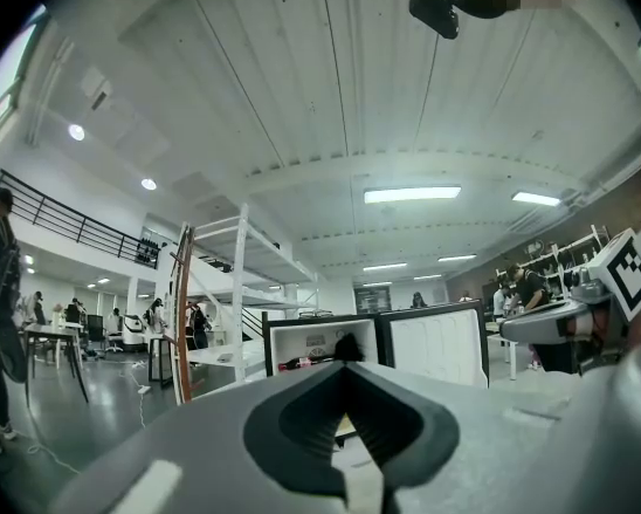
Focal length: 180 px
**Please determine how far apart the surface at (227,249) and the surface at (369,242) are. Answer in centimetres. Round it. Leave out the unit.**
320

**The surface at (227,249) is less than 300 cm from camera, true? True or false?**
True

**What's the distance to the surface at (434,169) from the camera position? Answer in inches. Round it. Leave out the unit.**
67

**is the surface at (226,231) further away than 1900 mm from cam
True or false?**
False

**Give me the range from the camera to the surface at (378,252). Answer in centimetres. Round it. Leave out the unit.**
452

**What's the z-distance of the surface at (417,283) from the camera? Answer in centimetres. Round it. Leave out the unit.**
460

